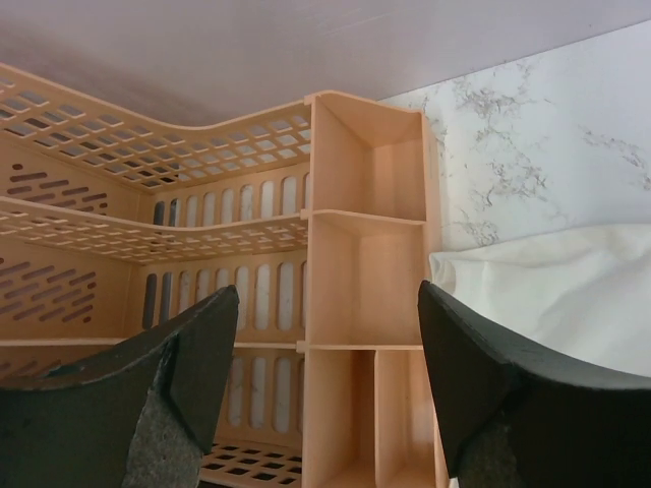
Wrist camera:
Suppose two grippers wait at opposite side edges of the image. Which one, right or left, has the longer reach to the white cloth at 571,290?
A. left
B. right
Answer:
A.
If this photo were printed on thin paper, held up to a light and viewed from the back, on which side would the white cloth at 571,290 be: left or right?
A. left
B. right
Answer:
A.
